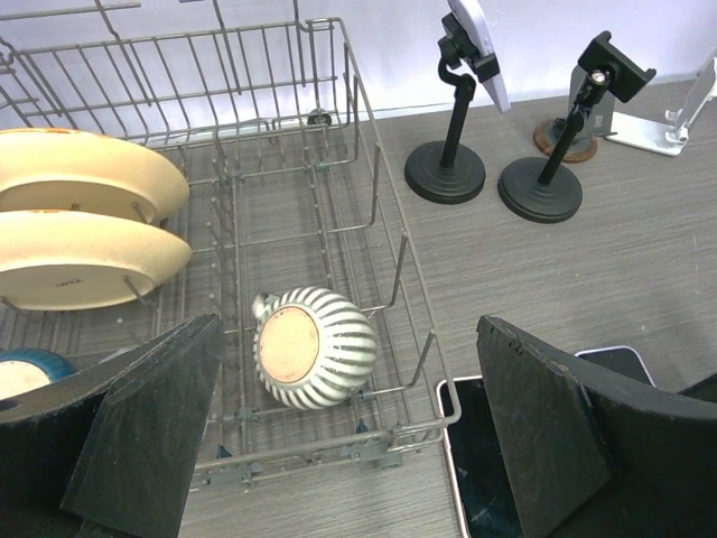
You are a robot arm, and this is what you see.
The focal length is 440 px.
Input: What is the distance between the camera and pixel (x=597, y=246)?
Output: 21.9 inches
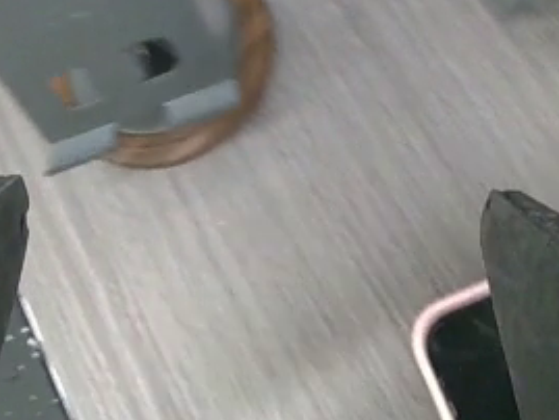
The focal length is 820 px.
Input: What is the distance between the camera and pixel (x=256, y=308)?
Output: 11.5 inches
